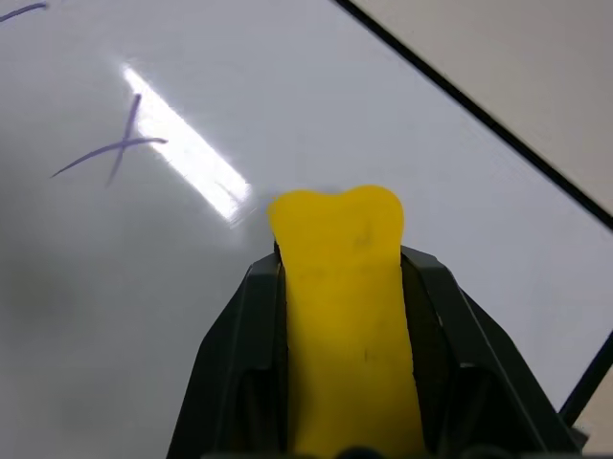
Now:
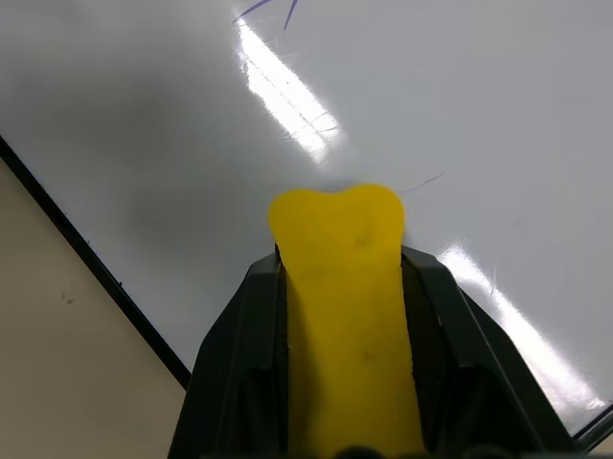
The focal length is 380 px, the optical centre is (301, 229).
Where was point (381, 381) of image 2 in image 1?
moved
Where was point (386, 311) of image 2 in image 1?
moved
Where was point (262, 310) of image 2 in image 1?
on the gripper
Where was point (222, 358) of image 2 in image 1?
on the gripper
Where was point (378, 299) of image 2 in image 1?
moved
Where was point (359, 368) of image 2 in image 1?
moved
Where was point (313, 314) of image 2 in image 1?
moved
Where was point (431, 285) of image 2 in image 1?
on the gripper
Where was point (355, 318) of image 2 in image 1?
moved
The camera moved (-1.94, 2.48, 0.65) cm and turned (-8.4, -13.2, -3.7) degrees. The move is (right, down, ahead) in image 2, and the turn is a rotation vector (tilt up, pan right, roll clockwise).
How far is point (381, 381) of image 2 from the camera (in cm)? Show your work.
Match in image 1: it moved, so can't triangulate
Depth ~ 7.9 cm
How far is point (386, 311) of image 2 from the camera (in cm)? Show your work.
Match in image 1: it moved, so can't triangulate
Depth ~ 8.4 cm
